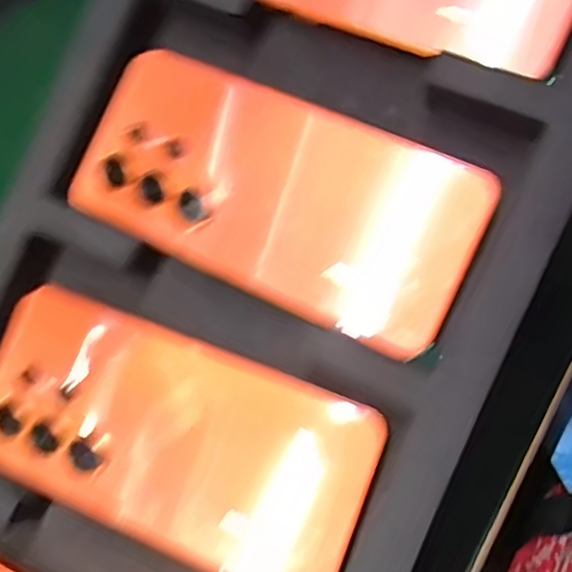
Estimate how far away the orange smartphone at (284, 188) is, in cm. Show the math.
Opposite edges: (103, 115), (465, 274)
True size across the line of sight ~ 16.4 cm
Size in the image = sqrt((465 - 103)**2 + (274 - 115)**2) = 395 px
Focal length ~ 590 px
Distance = focal length * true size / size in the image = 590 * 16.4 / 395 = 24.5 cm
